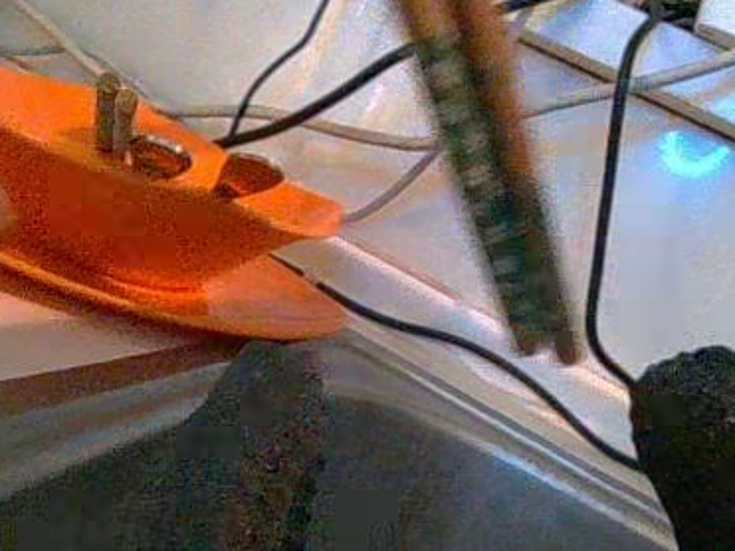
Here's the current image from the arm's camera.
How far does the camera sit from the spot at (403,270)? 51.6 cm.
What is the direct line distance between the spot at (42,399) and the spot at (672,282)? 35.7 cm.
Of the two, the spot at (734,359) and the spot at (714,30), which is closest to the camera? The spot at (734,359).
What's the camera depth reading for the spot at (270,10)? 53.6 cm.
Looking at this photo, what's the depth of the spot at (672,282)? 46.4 cm.
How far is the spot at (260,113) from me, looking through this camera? 52.4 cm.
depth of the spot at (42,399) 24.4 cm.
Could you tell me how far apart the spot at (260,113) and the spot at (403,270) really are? 13.6 cm.
